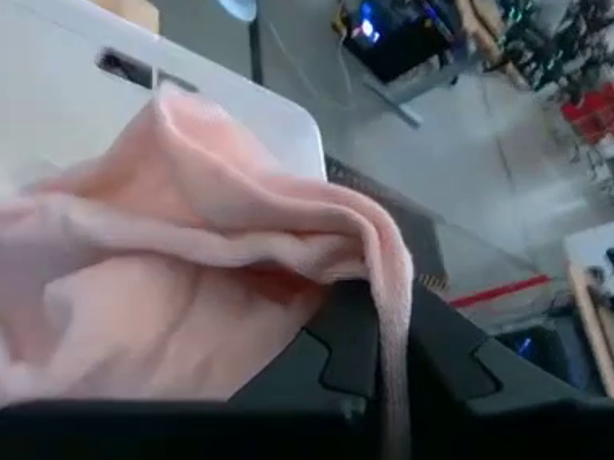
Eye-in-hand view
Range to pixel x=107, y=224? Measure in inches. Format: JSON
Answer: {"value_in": 4.8}
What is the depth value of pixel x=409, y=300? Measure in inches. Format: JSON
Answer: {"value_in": 3.3}
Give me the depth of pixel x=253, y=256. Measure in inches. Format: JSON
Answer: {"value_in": 4.3}
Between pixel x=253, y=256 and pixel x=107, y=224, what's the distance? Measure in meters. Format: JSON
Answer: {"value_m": 0.038}
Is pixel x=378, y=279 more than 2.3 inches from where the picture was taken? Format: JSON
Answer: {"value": true}
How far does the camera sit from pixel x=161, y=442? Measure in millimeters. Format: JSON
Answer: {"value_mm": 36}
